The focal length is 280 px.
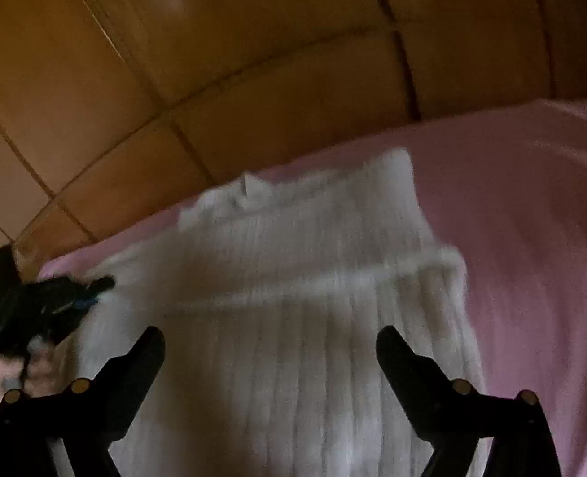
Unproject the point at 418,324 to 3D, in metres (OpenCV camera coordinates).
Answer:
(0.079, 0.052, 0.153)

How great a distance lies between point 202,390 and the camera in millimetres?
174

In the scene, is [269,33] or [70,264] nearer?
[269,33]

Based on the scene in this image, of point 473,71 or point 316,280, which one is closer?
point 316,280

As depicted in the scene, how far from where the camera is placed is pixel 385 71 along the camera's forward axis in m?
0.34

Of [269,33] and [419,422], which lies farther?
[269,33]

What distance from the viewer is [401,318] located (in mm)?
160

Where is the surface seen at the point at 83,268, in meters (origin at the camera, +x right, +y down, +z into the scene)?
(-0.424, 0.056, 0.441)

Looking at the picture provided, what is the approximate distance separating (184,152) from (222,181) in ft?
0.28

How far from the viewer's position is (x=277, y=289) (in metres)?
0.21

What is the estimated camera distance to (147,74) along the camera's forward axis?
12.70 inches

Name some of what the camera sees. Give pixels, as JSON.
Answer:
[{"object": "garment", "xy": [292, 336]}, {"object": "pink sheet", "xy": [537, 223]}]

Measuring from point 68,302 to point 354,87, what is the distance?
0.46m

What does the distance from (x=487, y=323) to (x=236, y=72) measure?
1.358ft

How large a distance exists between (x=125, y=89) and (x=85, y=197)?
0.26 m

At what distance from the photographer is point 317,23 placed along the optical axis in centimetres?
29.6

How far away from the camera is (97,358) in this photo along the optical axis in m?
0.24

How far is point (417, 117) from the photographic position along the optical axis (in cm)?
38.5
